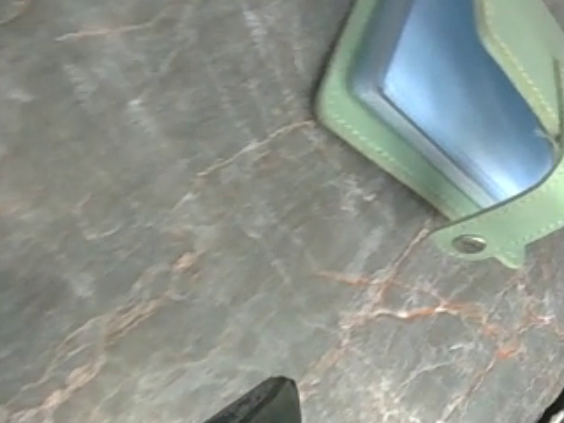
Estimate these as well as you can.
[request] Checking: how far is point (362, 222) from my camera right now, in cm? Roughly is fine. Return JSON.
[reply] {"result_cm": 23}
[request] Tell me if point (237, 2) is nearer to the camera than 30 cm. Return JSON.
[reply] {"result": true}
[request] Point (18, 392) — depth, in cm? Roughly is fine. Return JSON.
[reply] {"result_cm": 18}
[request] What is the distance between the camera and point (41, 337), in cm? Roughly is fine. Return JSON.
[reply] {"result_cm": 18}
[request] Pick the farther one: point (67, 413) or point (471, 245). Return JSON.
[reply] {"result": "point (471, 245)"}
